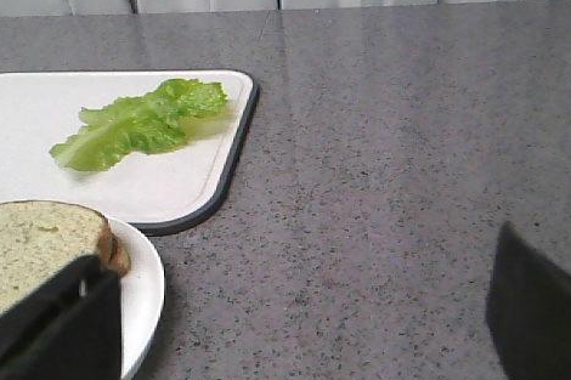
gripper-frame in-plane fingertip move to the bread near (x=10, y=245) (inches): left 6.7; down 4.7
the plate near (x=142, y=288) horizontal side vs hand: left
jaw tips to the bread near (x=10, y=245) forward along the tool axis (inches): 8.4
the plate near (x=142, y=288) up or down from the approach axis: down
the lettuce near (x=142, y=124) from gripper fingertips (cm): 41.5
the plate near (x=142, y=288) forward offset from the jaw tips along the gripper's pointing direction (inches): 8.2
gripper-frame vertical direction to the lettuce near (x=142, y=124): down
